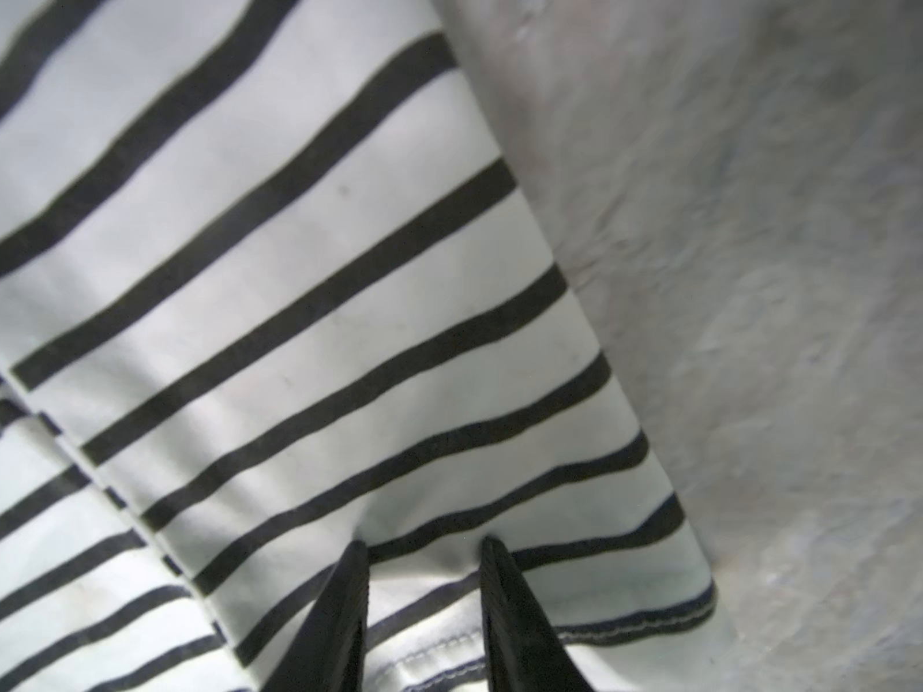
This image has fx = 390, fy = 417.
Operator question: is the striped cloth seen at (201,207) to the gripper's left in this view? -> Yep.
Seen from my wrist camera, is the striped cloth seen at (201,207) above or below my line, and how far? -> 7.7 centimetres up.
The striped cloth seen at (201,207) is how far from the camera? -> 6.3 centimetres.
